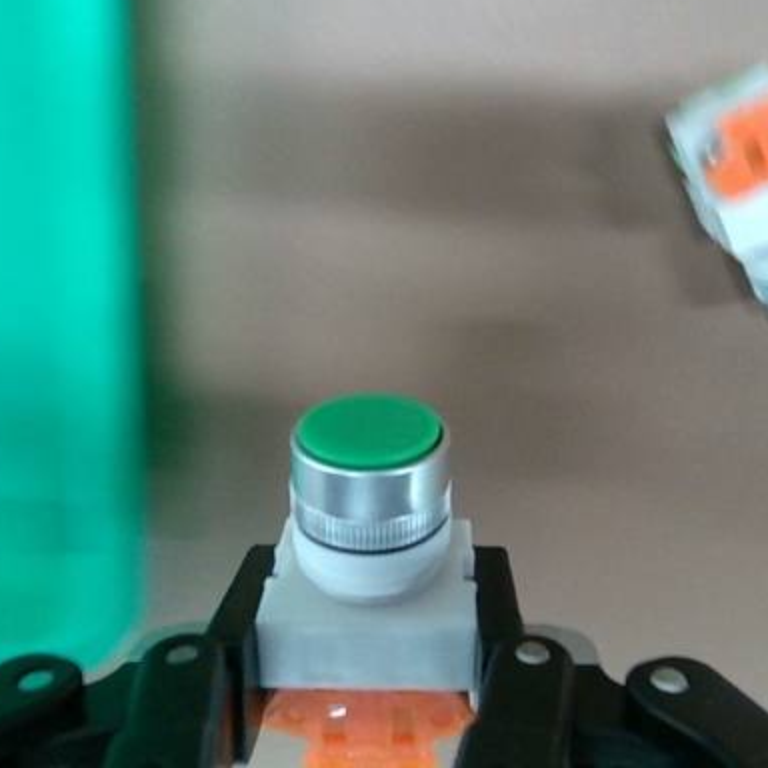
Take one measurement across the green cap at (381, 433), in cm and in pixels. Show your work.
Actual size ~ 2.4 cm
Endpoints: (297, 433), (441, 433)
Size in pixels = 441 - 297 = 144 px
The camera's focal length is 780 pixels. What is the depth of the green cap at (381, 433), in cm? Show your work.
Depth = focal length * actual size / size in pixels = 780 * 2.4 / 144 = 13.0 cm
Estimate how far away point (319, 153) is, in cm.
21.0
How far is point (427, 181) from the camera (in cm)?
21.2
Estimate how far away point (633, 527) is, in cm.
25.0
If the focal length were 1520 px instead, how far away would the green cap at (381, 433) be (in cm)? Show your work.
Depth = focal length * actual size / size in pixels = 1520 * 2.4 / 144 = 25.3 cm
